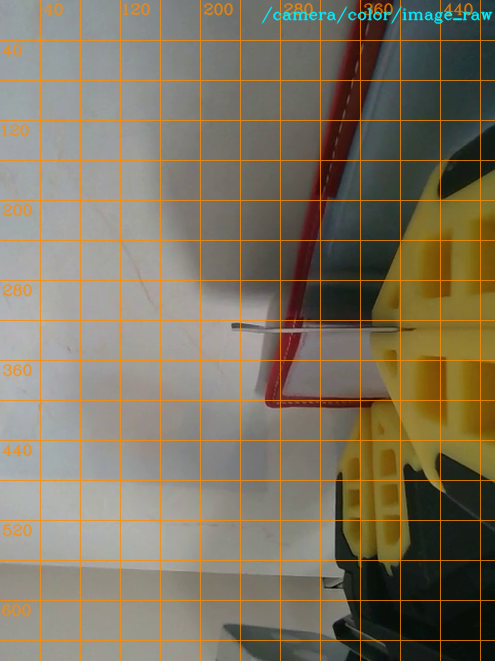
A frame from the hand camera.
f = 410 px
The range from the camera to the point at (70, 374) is 169 mm.
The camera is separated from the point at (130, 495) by 280 mm.
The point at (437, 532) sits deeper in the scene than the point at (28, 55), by 50 mm.
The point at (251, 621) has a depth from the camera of 517 mm.
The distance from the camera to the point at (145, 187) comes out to 104 mm.
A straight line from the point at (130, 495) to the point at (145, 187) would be 238 mm long.
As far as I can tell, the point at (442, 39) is 78 mm from the camera.
